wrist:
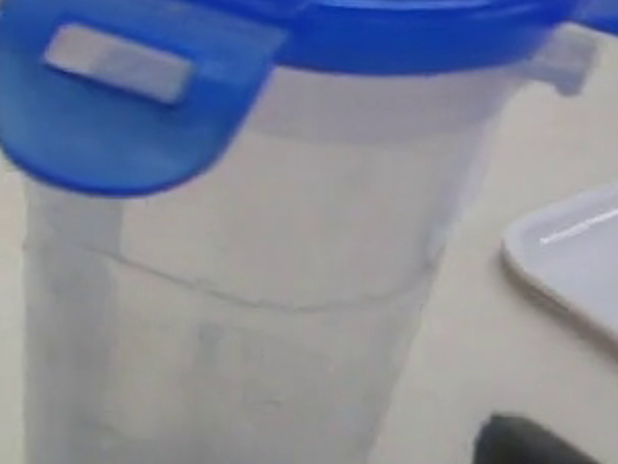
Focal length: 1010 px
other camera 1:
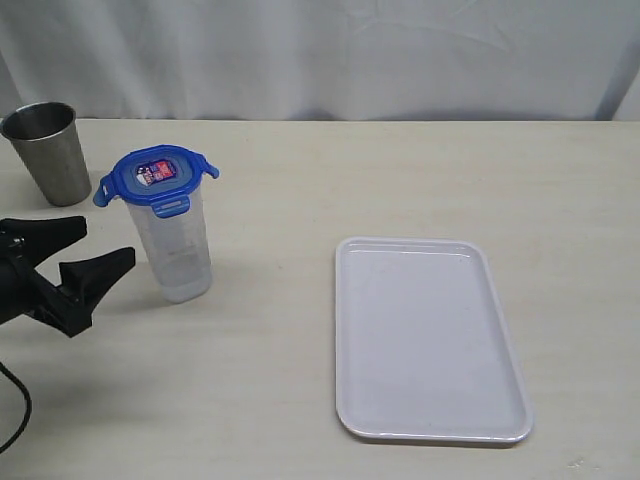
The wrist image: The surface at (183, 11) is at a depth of 116mm.
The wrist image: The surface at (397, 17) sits 117mm from the camera.
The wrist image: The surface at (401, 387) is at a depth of 325mm.
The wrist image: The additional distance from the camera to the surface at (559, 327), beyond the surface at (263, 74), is 257mm.
